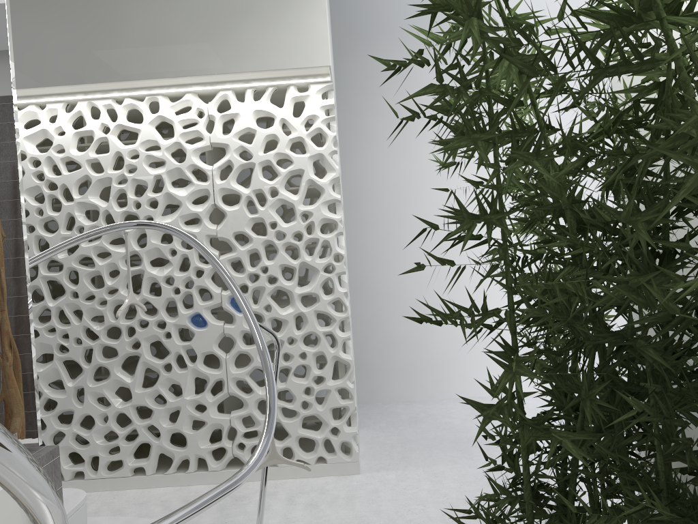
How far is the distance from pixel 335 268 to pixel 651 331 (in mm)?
2340

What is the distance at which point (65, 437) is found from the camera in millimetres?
4830

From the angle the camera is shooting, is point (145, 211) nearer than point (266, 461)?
No

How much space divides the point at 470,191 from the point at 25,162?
15.0ft

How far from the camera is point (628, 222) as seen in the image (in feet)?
5.42

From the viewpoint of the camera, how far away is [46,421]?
481cm

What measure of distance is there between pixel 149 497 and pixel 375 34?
17.6 feet

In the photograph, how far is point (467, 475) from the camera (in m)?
4.60

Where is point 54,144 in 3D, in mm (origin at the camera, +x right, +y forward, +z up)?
(-2334, 4796, 928)

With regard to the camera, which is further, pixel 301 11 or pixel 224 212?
pixel 224 212

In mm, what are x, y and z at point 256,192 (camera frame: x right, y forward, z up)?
(-738, 4827, 552)

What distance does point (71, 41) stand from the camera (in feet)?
14.4

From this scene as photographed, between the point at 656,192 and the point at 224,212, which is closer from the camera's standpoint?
the point at 656,192

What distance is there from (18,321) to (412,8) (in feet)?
19.3

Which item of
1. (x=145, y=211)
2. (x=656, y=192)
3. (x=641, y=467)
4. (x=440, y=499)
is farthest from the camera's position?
(x=145, y=211)

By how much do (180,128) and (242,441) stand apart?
254 centimetres

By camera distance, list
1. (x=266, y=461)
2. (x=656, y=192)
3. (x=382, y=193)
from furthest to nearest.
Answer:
(x=382, y=193), (x=266, y=461), (x=656, y=192)

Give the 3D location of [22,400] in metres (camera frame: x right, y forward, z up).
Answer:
(-1.38, 2.55, -0.59)

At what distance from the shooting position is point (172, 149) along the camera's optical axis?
15.8 feet

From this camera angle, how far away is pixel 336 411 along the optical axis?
525 cm

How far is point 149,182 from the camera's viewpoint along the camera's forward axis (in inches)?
189

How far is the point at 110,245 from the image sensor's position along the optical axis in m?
4.83

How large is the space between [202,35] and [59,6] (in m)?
1.06
